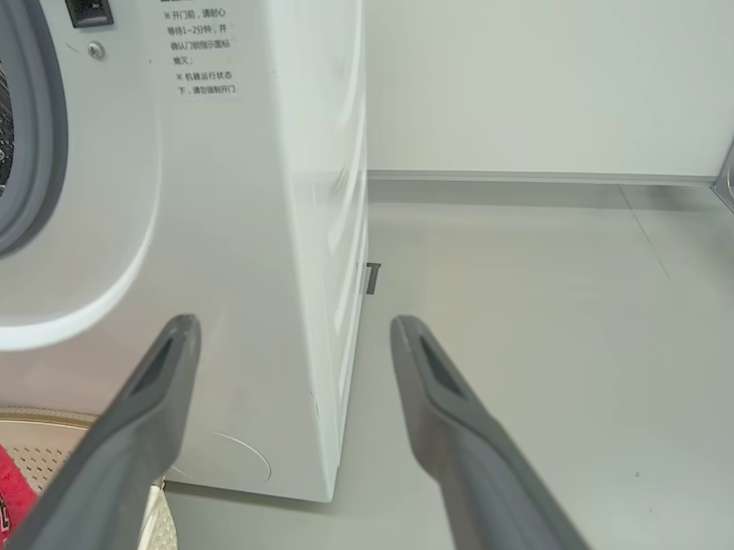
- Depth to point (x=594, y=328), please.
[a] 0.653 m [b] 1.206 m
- a
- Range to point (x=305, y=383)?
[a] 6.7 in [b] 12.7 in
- b
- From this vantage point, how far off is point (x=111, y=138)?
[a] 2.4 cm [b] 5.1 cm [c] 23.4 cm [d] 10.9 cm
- c
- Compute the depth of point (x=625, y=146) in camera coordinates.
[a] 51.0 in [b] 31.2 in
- b
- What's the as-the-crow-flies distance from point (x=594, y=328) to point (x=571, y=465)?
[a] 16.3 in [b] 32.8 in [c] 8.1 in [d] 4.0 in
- c
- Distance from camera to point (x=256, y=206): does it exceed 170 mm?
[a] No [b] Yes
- b
